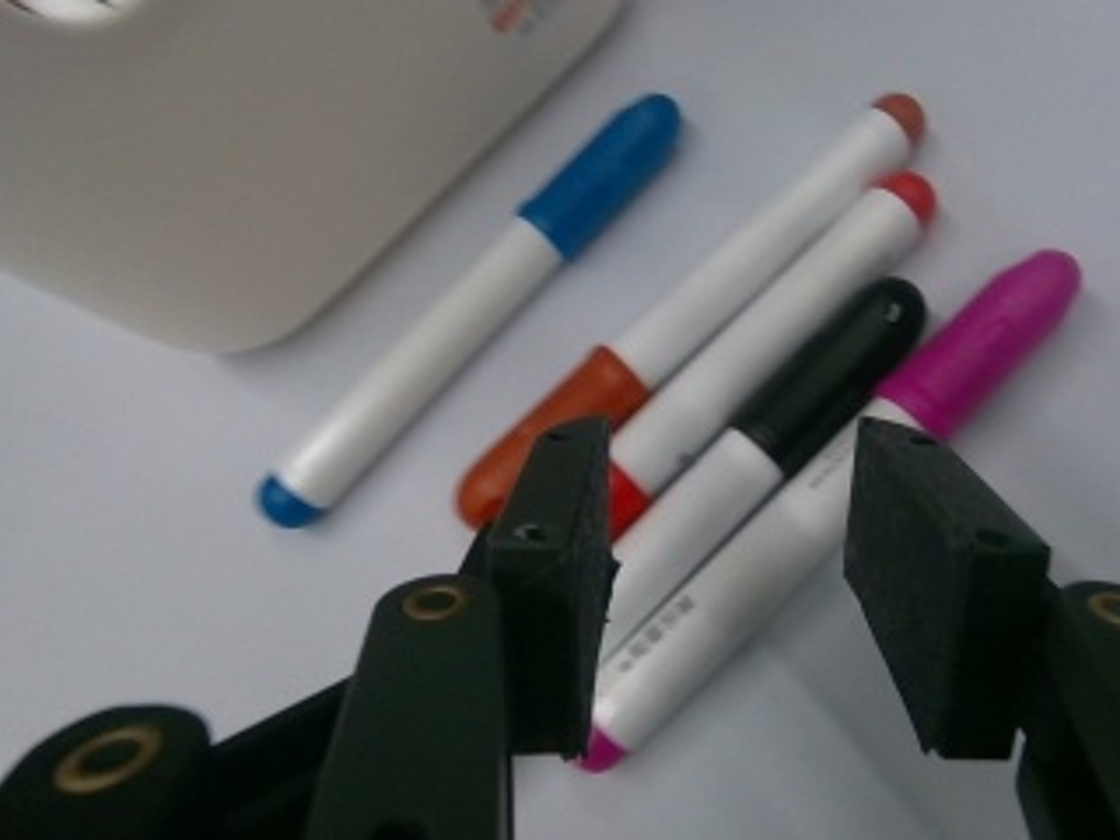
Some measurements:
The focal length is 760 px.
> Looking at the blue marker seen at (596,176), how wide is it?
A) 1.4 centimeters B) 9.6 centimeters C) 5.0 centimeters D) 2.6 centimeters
A
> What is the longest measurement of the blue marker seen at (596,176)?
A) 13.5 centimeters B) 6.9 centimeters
A
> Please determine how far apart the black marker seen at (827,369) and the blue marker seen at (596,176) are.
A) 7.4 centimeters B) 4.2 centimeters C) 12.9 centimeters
A
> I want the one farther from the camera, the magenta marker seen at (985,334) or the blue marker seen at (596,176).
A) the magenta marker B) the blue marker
B
